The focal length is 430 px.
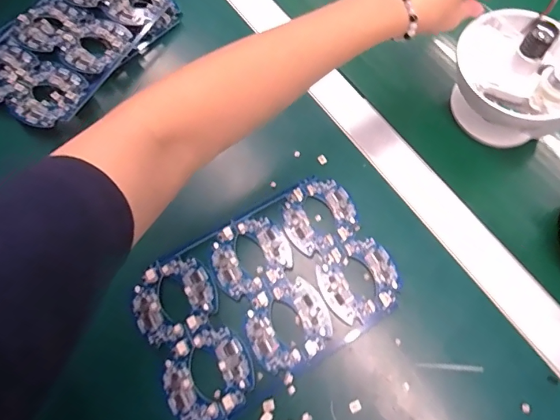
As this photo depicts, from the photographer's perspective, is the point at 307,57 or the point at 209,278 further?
the point at 209,278

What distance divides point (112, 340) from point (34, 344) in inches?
7.19

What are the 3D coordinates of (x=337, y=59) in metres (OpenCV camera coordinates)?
(0.043, -0.112, 0.310)

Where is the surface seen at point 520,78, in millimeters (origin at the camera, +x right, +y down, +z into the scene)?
(218, -119, 359)

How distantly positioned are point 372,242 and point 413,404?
0.126 meters

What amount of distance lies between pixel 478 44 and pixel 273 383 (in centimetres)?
33.9

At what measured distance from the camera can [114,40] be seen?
462mm

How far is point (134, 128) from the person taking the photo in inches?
10.03

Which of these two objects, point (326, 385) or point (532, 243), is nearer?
point (326, 385)

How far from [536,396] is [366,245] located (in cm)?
17.3

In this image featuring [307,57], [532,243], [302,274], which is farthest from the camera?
[532,243]

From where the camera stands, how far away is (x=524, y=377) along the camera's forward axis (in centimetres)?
34.0

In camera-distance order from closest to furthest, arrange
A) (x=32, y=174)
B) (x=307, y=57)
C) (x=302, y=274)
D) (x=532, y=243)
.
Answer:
(x=32, y=174)
(x=307, y=57)
(x=302, y=274)
(x=532, y=243)

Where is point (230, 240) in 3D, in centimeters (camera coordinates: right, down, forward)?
(-4.1, 2.5, 39.1)

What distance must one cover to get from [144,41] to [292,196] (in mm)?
244

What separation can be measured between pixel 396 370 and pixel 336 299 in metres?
0.071

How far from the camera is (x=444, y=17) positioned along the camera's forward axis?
32.1 cm

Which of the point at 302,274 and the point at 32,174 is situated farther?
the point at 302,274

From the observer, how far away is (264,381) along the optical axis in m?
0.358

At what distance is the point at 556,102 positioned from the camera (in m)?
0.335

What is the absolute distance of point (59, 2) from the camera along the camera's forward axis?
0.493 m

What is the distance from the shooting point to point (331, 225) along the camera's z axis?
387mm

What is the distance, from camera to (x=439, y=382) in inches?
13.56
